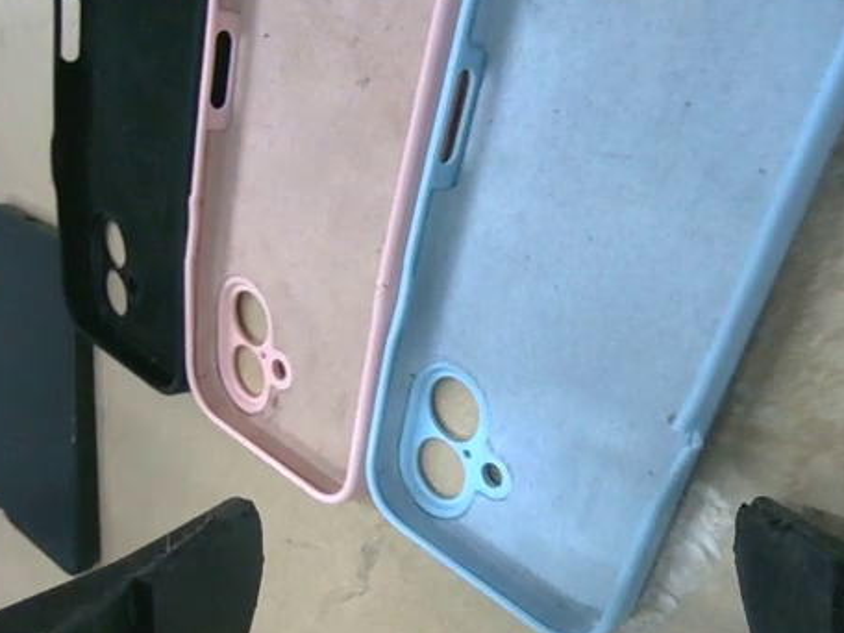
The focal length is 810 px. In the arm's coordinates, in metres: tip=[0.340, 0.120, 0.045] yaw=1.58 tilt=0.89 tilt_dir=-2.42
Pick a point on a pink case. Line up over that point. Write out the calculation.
Pink case: pixel (304, 178)
Going straight down, the gripper lands at: (593, 471)
Gap right in the image ≈ -0.085 m
Gap up in the image ≈ 0.063 m
Image right, in the arm's axes = (cos(yaw), sin(yaw)) = (cos(1.58), sin(1.58)) = (-0.009, 1.000)
Image up, in the arm's axes = (-sin(yaw), cos(yaw)) = (-1.000, -0.009)
Move = gap right × image right + gap up × image up = -0.085 × (-0.009, 1.000) + 0.063 × (-1.000, -0.009) = (-0.062, -0.086) m
Goal = tip + move = (0.340, 0.120) + (-0.062, -0.086) = (0.278, 0.034) m
Length of the move = √((-0.062)² + (-0.086)²) = 0.106 m
Lined up to begin with (within 0.02 m)? 0.106 ≥ 0.02, so no
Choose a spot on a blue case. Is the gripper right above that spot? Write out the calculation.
Blue case: pixel (646, 93)
Going straight down, the gripper lands at: (593, 471)
Gap right in the image ≈ 0.011 m
Gap up in the image ≈ 0.075 m
Image right, in the arm's axes = (cos(yaw), sin(yaw)) = (cos(1.58), sin(1.58)) = (-0.009, 1.000)
Image up, in the arm's axes = (-sin(yaw), cos(yaw)) = (-1.000, -0.009)
Move = gap right × image right + gap up × image up = 0.011 × (-0.009, 1.000) + 0.075 × (-1.000, -0.009) = (-0.075, 0.010) m
Goal = tip + move = (0.340, 0.120) + (-0.075, 0.010) = (0.265, 0.130) m
Length of the move = √((-0.075)² + 0.010²) = 0.076 m
Lined up (within 0.02 m)? 0.076 ≥ 0.02, so no
